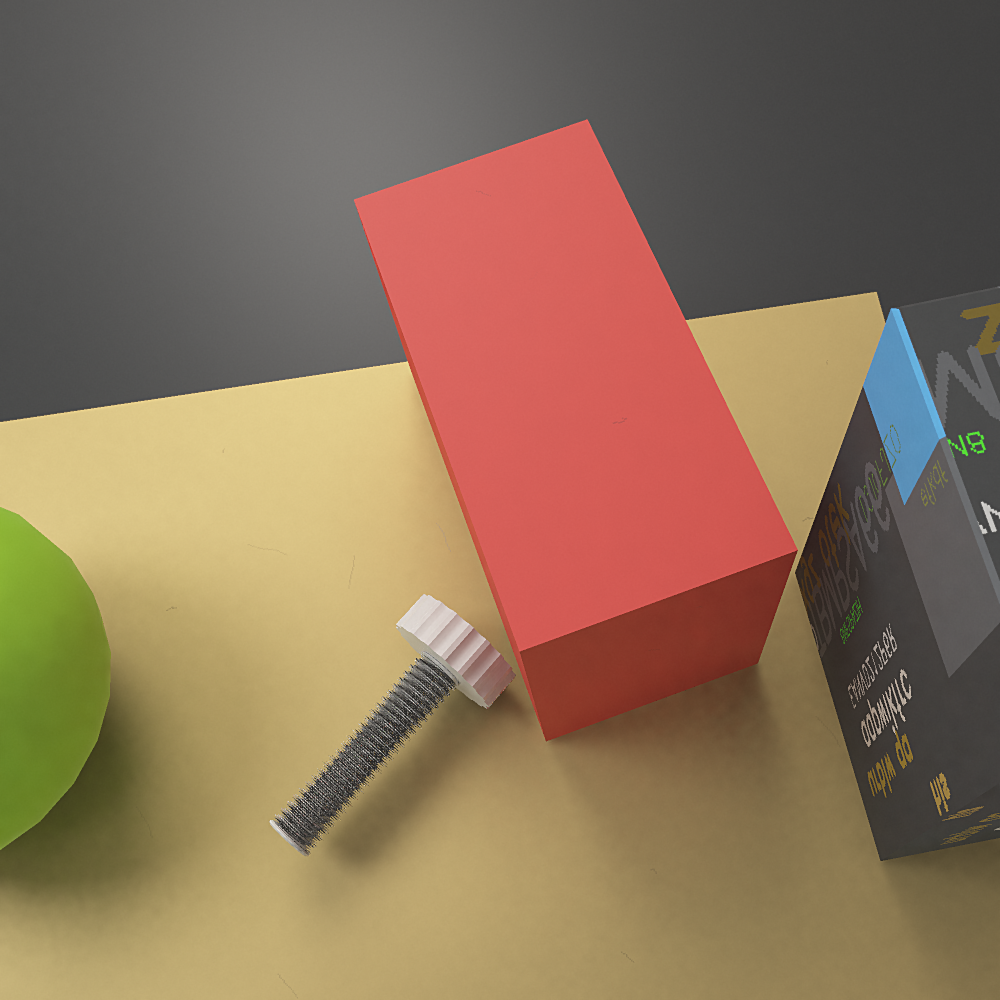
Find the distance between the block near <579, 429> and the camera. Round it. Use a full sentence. From the look of it, the block near <579, 429> is 9 inches from the camera.
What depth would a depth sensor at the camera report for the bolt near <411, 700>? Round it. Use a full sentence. From the look of it, the bolt near <411, 700> is 11 inches from the camera.
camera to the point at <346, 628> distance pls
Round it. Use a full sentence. Seen from the camera, the point at <346, 628> lies at a depth of 12 inches.
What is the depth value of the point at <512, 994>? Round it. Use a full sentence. From the look of it, the point at <512, 994> is 10 inches from the camera.
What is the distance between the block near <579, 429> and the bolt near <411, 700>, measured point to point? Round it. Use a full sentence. distance from the block near <579, 429> to the bolt near <411, 700> is roughly 3 inches
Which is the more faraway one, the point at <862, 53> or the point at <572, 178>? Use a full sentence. Comparing the point at <862, 53> with the point at <572, 178>, the object at greater depth is the point at <862, 53>.
